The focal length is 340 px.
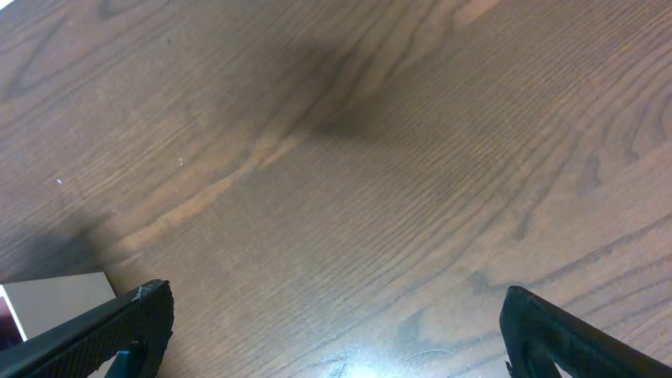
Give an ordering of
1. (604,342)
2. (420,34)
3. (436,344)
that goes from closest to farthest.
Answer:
(604,342)
(436,344)
(420,34)

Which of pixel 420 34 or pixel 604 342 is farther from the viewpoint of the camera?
pixel 420 34

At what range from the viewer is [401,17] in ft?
1.066

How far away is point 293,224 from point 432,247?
0.403ft

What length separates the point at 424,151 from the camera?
30.2 cm

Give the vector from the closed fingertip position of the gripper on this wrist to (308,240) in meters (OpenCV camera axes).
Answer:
(-0.022, 0.013, 0.210)

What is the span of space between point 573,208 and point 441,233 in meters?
0.109

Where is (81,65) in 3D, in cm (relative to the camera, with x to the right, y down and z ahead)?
(-27.3, -13.2, 36.6)

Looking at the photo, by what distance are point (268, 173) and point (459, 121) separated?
0.180 metres

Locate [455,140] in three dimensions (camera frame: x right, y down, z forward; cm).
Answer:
(10.8, -4.2, 30.0)

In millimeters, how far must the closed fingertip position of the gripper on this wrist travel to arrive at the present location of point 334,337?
216

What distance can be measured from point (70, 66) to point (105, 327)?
0.414 m

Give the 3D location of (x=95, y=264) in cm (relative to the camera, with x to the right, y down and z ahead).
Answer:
(-23.2, 7.5, 32.9)

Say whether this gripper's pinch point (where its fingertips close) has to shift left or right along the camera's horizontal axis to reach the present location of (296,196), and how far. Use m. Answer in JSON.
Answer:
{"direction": "left", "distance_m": 0.033}

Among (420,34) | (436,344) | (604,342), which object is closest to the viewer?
(604,342)

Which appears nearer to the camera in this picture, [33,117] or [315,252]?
[315,252]

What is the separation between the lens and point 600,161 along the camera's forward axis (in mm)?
281

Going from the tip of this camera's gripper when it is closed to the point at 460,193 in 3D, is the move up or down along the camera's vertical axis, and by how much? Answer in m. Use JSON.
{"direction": "up", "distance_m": 0.029}

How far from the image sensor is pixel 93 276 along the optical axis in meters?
0.311

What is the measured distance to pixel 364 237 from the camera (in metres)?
0.298

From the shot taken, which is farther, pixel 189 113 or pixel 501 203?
pixel 189 113

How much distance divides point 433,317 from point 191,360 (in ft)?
0.709

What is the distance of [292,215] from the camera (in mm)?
310

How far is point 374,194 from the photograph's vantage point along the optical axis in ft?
0.994

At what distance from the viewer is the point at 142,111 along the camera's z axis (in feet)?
1.140

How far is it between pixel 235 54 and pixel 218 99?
5.0 cm

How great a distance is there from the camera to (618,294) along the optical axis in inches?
10.47
